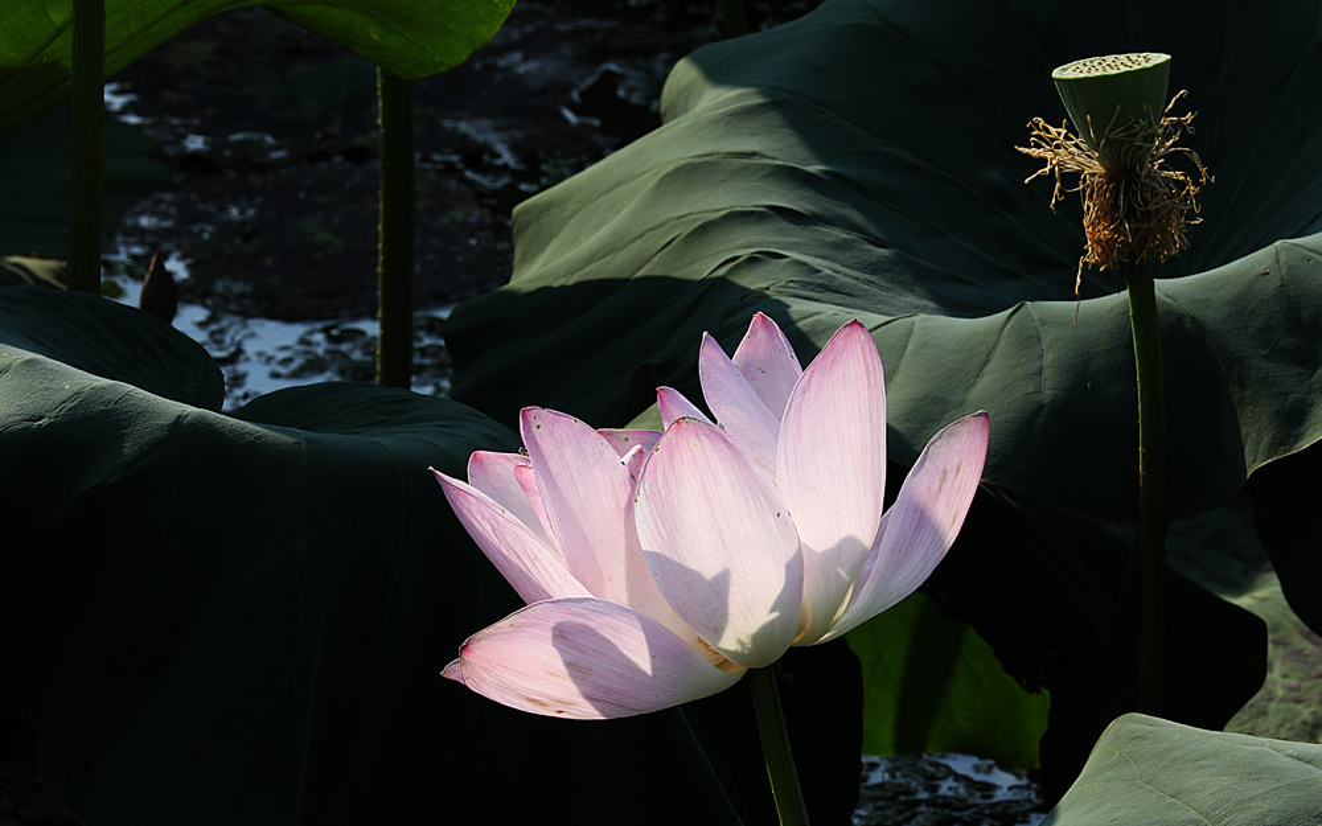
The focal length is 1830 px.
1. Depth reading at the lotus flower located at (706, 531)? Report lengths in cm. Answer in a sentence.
It's 58.2cm away.
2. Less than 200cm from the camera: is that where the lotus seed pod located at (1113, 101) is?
yep
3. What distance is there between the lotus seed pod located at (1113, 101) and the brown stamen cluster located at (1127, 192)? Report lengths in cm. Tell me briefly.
Straight line: 5.9cm.
